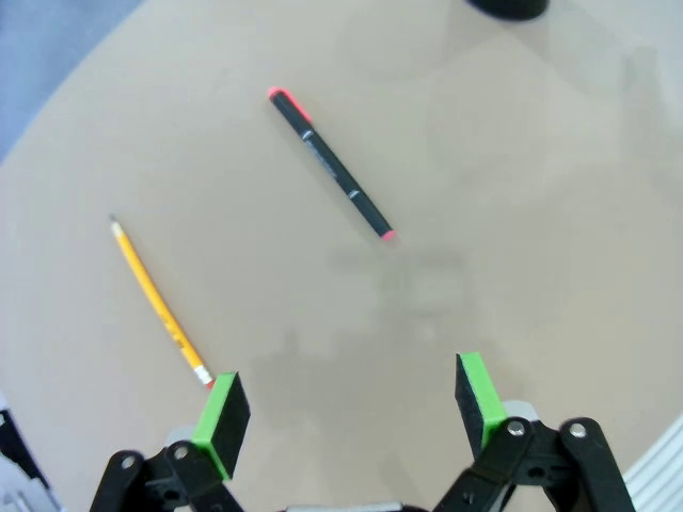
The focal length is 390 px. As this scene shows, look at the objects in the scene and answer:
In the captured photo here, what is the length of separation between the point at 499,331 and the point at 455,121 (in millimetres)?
142

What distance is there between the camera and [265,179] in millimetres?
261

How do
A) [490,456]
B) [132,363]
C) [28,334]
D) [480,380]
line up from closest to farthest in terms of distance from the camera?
1. [490,456]
2. [480,380]
3. [132,363]
4. [28,334]

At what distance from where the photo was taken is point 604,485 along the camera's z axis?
6.8cm

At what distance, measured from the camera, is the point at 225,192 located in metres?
0.265

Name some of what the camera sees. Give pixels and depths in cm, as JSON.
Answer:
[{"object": "yellow-orange pencil", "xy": [160, 304], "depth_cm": 26.0}]

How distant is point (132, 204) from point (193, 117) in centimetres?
8.4

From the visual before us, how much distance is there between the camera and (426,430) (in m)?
0.234

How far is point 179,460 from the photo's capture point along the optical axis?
0.092 metres

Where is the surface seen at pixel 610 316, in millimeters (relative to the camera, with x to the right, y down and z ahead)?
(181, 35, 220)

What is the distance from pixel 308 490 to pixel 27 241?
0.351 m

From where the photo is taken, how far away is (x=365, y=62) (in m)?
0.257

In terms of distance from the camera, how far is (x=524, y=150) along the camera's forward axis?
0.774 feet

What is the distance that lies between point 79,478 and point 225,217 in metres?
0.298

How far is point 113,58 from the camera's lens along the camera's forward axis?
11.65 inches

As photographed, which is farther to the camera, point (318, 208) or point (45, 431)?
point (45, 431)

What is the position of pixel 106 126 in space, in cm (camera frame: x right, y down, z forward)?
(-21.5, -12.5, 28.9)

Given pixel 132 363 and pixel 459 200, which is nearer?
pixel 459 200
